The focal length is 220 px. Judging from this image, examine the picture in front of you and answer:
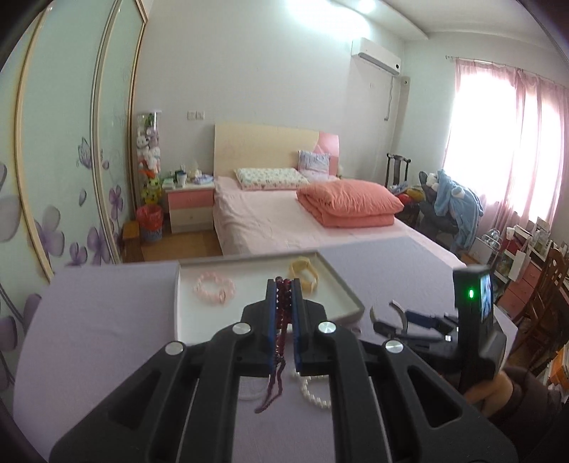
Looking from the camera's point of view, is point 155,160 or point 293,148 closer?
point 155,160

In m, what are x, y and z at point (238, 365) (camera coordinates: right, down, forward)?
(-0.015, 0.045, 0.063)

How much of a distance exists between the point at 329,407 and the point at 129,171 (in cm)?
231.7

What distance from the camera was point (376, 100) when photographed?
2493 mm

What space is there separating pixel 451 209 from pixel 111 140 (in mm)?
3054

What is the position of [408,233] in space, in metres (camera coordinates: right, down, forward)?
(0.989, 0.007, 1.526)

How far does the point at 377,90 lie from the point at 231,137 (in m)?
2.186

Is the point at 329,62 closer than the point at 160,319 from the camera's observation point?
No

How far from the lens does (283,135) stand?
2.223 meters

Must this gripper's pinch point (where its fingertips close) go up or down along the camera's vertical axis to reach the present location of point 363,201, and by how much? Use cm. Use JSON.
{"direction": "up", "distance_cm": 25.1}

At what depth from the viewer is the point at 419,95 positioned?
88.20 inches

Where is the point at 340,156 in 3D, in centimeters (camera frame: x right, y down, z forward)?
(75.2, -100.2, 268.4)

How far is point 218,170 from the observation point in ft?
6.913

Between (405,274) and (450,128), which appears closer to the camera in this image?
(405,274)

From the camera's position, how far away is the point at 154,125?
155.7 centimetres

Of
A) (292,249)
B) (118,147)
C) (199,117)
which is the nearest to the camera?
(292,249)

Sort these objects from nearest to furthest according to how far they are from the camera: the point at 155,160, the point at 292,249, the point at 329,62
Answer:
the point at 292,249, the point at 155,160, the point at 329,62

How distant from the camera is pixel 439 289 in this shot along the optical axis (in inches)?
18.78

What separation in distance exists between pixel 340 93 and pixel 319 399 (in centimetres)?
291.1

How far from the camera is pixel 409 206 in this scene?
91.13 inches

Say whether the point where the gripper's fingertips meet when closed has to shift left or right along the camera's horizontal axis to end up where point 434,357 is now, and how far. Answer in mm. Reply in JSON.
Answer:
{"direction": "right", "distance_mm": 143}

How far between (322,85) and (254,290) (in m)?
2.585

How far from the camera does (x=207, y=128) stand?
1.933 m

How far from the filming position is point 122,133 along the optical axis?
140.8cm

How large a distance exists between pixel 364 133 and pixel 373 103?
1.620ft

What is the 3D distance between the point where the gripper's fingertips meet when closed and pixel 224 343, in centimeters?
6.7

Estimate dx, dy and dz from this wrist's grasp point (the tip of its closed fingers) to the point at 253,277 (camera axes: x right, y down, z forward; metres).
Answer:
(-0.065, 0.062, 0.333)
